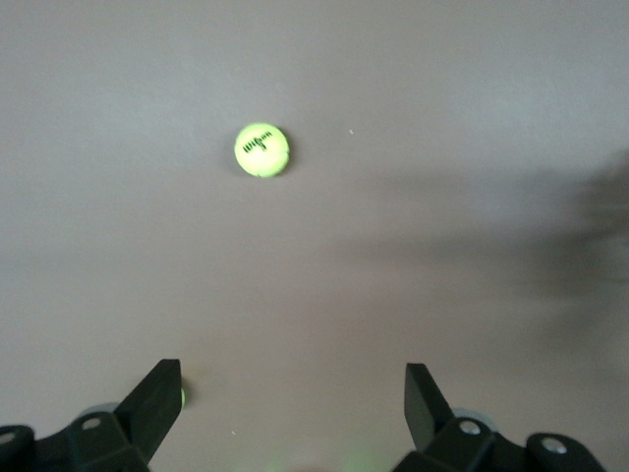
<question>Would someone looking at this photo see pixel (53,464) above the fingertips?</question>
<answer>No</answer>
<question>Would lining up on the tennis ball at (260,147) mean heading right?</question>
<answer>No</answer>
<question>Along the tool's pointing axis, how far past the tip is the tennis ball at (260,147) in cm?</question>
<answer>Approx. 31.8 cm</answer>
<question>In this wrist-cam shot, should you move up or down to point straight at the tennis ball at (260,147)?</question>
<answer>Up</answer>
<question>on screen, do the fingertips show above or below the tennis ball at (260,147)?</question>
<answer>Below</answer>
